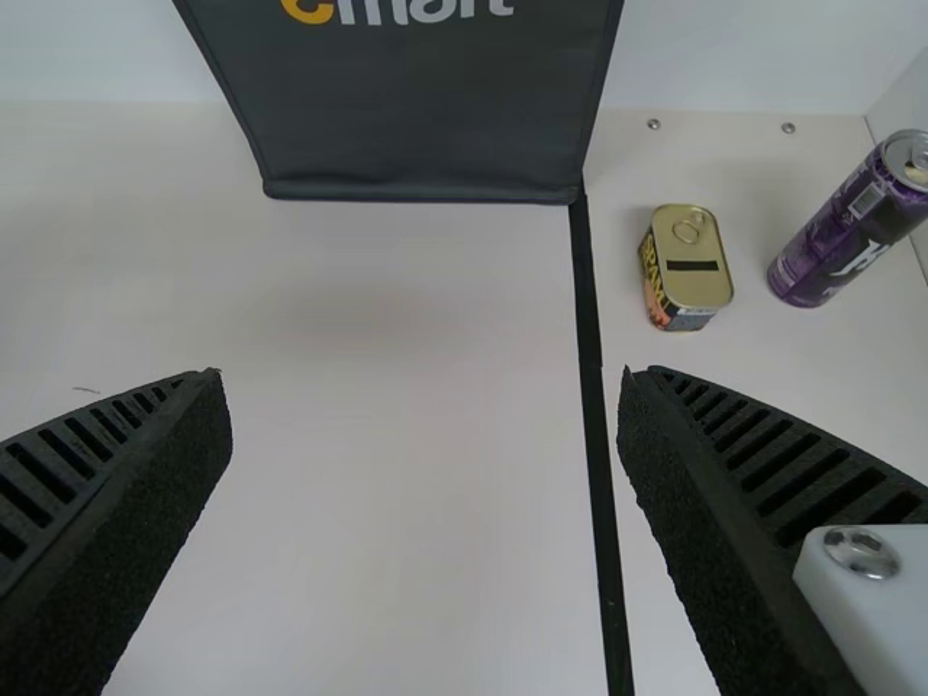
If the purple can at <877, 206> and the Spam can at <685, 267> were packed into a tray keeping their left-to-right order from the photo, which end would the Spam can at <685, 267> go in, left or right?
left
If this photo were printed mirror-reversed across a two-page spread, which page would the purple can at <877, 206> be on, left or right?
left
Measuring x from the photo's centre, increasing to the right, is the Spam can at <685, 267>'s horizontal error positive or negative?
positive
